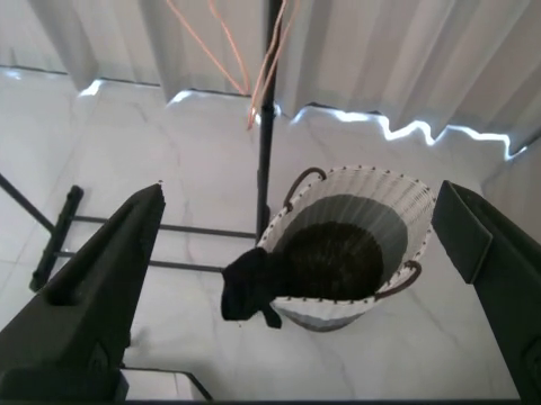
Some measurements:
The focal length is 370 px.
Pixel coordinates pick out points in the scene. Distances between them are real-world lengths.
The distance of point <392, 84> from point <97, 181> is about 1.24 m.
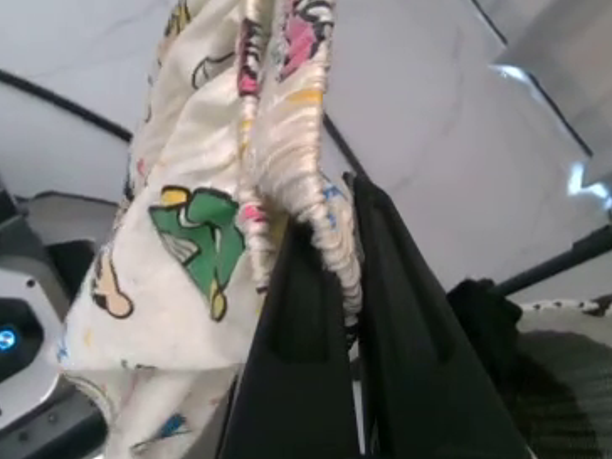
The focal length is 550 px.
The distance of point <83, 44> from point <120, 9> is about 0.14 m.
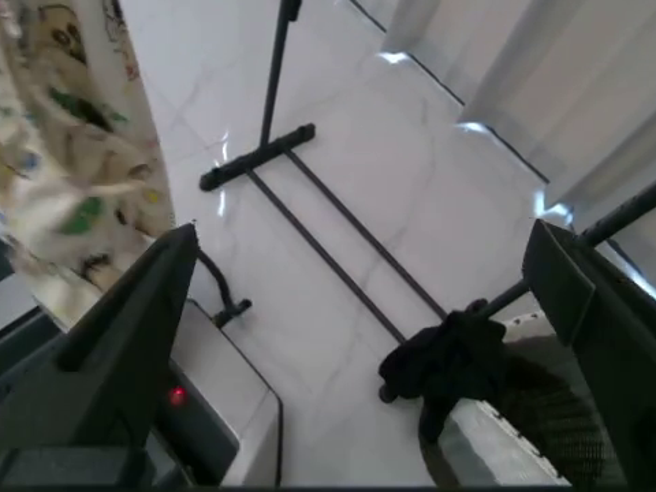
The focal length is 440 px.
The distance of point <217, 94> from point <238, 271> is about 0.60 m.
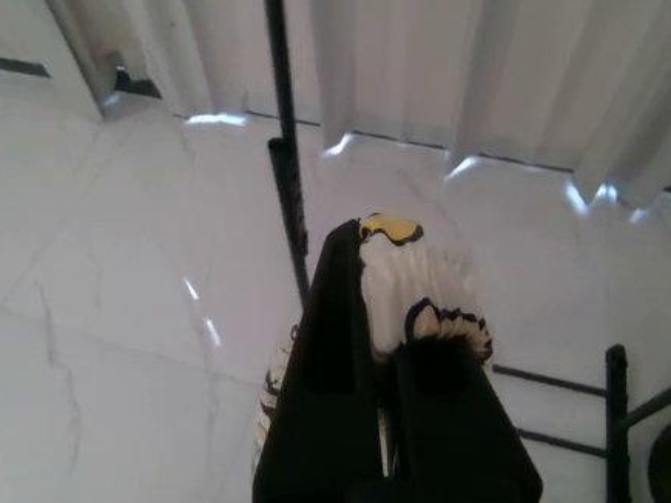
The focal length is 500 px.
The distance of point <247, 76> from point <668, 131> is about 1.21 m.
